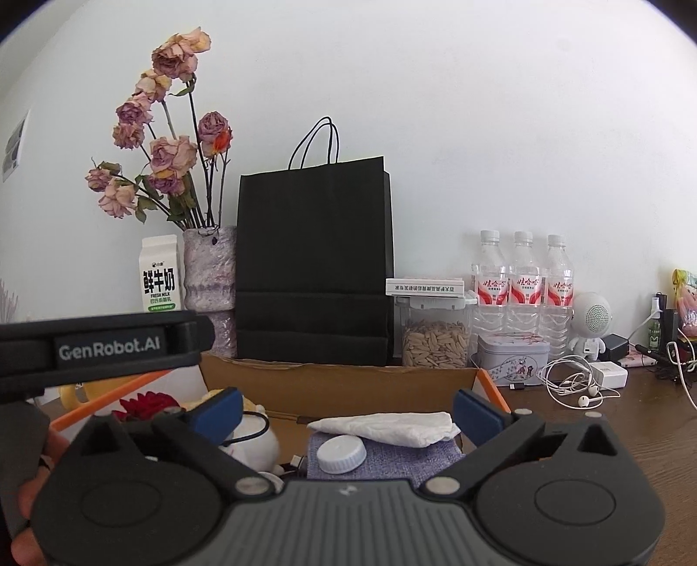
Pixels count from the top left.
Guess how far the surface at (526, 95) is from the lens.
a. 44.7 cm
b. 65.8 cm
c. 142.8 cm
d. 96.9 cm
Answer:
a
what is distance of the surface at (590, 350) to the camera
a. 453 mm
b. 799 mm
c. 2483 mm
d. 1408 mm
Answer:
a
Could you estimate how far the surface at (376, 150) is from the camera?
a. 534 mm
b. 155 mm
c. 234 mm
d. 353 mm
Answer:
a
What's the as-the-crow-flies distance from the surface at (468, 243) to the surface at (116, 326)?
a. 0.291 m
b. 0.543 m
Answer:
b
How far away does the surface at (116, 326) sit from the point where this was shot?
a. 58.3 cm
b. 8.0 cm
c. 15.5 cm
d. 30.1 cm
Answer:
b
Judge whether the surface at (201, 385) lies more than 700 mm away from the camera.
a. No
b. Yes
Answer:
a
